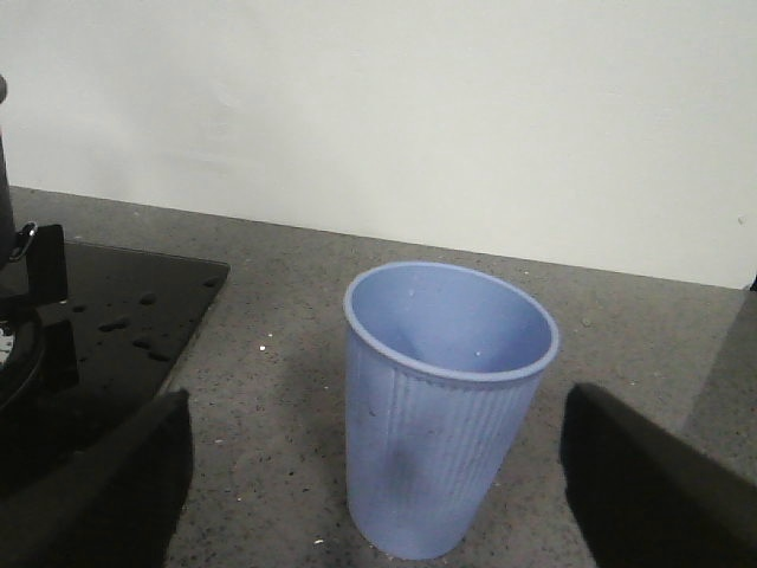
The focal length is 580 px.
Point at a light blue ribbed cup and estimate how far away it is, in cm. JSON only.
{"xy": [451, 346], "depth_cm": 26.6}
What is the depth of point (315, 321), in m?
0.403
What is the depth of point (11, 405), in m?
0.284
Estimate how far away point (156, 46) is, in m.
0.460
